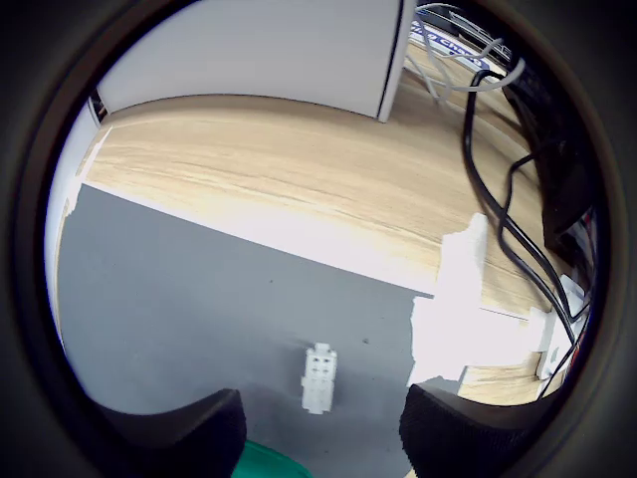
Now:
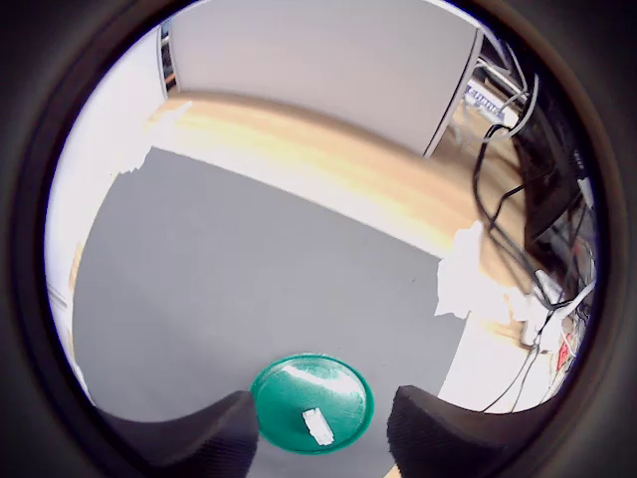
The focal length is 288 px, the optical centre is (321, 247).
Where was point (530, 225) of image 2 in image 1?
[549, 211]
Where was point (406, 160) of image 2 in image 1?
[348, 132]
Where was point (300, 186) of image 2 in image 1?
[184, 210]
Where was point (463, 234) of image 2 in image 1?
[454, 241]
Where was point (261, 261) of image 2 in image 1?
[152, 325]
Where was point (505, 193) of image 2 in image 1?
[512, 164]
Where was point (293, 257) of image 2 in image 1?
[181, 319]
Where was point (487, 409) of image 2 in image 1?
hidden
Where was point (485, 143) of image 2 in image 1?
[472, 93]
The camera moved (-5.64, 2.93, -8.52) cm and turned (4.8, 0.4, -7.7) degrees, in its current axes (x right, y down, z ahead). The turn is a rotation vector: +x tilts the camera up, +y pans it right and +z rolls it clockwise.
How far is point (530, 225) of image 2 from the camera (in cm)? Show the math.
In image 1: (549, 211)
Lens distortion: too large to triangulate
Depth ≈ 21.1 cm
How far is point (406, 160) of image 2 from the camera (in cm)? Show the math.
In image 1: (348, 132)
Lens distortion: too large to triangulate
Depth ≈ 24.0 cm
